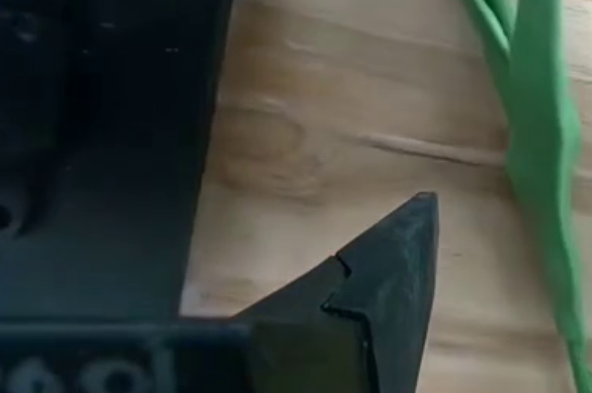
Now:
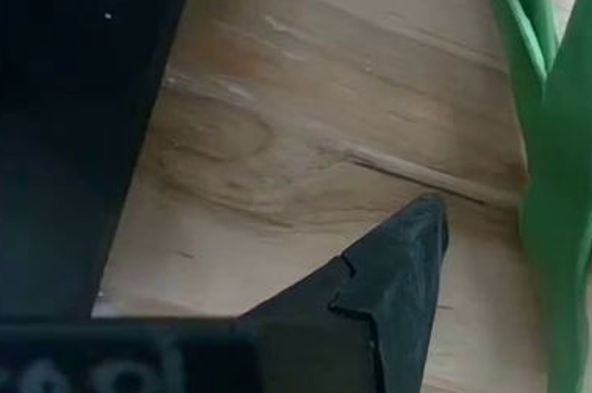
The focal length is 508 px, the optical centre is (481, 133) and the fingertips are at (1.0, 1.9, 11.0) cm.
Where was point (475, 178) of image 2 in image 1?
[470, 145]
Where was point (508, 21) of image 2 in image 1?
[477, 16]
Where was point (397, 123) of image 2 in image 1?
[400, 110]
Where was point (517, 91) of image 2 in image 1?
[493, 70]
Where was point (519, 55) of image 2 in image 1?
[489, 42]
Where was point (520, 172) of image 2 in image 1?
[504, 135]
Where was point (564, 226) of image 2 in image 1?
[544, 184]
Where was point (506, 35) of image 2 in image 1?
[477, 27]
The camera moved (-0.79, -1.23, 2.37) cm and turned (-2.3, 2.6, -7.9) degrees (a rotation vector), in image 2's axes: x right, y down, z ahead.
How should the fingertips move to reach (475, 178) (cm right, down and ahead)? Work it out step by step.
Match in image 1: (470, 145)
Lens distortion: small
With the camera's turn undone = (470, 145) rotated by (2.3, -2.6, 7.9) degrees = (447, 121)
Disparity in y = 121 - 178 = -57 px
Pixels from centre = 121 - 133 = -12 px
Depth = (focal length × move down - pixels from centre × move ahead) / disparity = (508 × (-1.23) - (-12) × 2.37) / (-57) = (-624.84 - (-28.44)) / (-57) = -596.4 / (-57) = 10.5 cm
Right of the camera = (x - centre x) × depth / focal length = (475 - 481) × 10.5 / 508 = -0.1 cm
Down from the camera = (y - centre y) × depth / focal length = (178 - 133) × 10.5 / 508 = 0.9 cm
Offset = (right, down, depth) - fingertips = (-0.1, 0.9, 10.5) - (1.0, 1.9, 11.0) = (-1.1, -1.0, -0.5) cm
Between the fingers? maybe
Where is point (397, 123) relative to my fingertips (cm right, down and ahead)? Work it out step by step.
Match in image 1: (400, 110)
Lens distortion: small
With the camera's turn undone = (400, 110) rotated by (2.3, -2.6, 7.9) degrees = (381, 77)
Disparity in y = 77 - 123 = -46 px
Pixels from centre = 77 - 133 = -56 px
Depth = (focal length × move down - pixels from centre × move ahead) / disparity = (508 × (-1.23) - (-56) × 2.37) / (-46) = (-624.84 - (-132.72)) / (-46) = -492.12 / (-46) = 10.7 cm
Right of the camera = (x - centre x) × depth / focal length = (397 - 481) × 10.7 / 508 = -1.8 cm
Down from the camera = (y - centre y) × depth / focal length = (123 - 133) × 10.7 / 508 = -0.2 cm
Offset = (right, down, depth) - fingertips = (-1.8, -0.2, 10.7) - (1.0, 1.9, 11.0) = (-2.8, -2.1, -0.3) cm
Between the fingers? no
